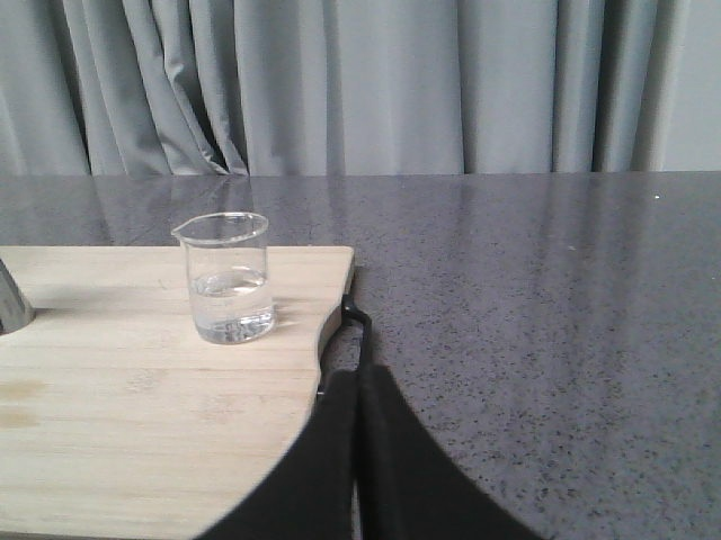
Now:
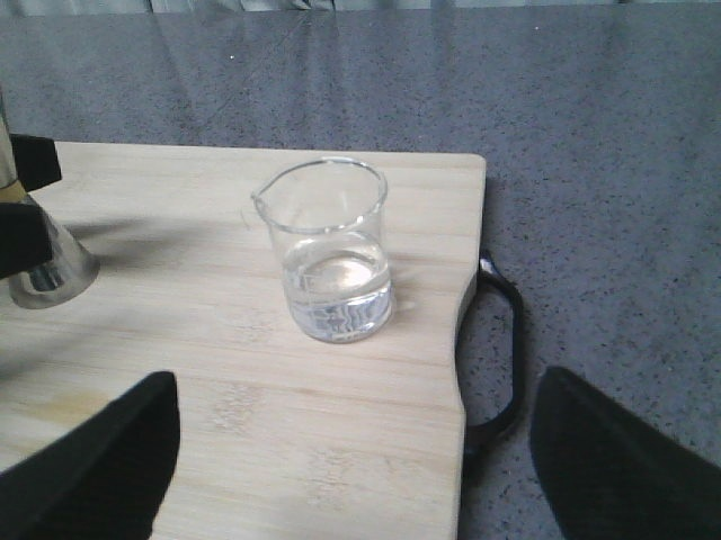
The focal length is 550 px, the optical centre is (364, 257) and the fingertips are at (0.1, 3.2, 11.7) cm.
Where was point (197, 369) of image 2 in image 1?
[117, 364]
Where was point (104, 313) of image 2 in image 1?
[40, 338]
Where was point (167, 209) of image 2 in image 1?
[96, 281]
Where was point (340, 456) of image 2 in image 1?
[226, 398]
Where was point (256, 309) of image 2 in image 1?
[167, 331]
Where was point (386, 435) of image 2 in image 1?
[262, 386]
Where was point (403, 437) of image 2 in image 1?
[274, 385]
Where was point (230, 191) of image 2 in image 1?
[151, 270]
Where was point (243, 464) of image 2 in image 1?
[151, 408]
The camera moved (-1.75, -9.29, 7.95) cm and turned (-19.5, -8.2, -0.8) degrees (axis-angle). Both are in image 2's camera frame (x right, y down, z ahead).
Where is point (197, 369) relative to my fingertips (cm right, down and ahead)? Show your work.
Same point in image 1: (117, 364)
Lens distortion: small
Without the rotation = (117, 364) rotated by (19.5, 8.2, 0.8) degrees = (208, 171)
Disparity in y = 171 - 369 = -198 px
Pixels from centre = 171 - 257 = -86 px
Depth = (focal length * move down - pixels from centre * move ahead) / disparity = (550 * (-9.29) - (-86) * 7.95) / (-198) = (-5109.5 - (-683.7)) / (-198) = -4425.8 / (-198) = 22.4 cm
Right of the camera = (x - centre x) * depth / focal length = (197 - 364) * 22.4 / 550 = -6.8 cm
Down from the camera = (y - centre y) * depth / focal length = (369 - 257) * 22.4 / 550 = 4.6 cm
From the fingertips = (right, down, depth) - fingertips = (-6.8, 4.6, 22.4) - (0.1, 3.2, 11.7) = (-6.9, 1.4, 10.7) cm
Between the fingers? no
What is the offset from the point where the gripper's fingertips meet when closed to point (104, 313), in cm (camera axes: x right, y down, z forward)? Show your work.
Same point in image 1: (40, 338)
Lens distortion: small
Without the rotation = (40, 338) rotated by (19.5, 8.2, 0.8) degrees = (137, 146)
Disparity in y = 146 - 313 = -167 px
Pixels from centre = 146 - 257 = -111 px
Depth = (focal length * move down - pixels from centre * move ahead) / disparity = (550 * (-9.29) - (-111) * 7.95) / (-167) = (-5109.5 - (-882.45)) / (-167) = -4227.05 / (-167) = 25.3 cm
Right of the camera ≈ -11.8 cm
Down from the camera ≈ 2.5 cm
From the fingertips = (right, down, depth) - fingertips = (-11.8, 2.5, 25.3) - (0.1, 3.2, 11.7) = (-11.9, -0.7, 13.6) cm
Between the fingers? no
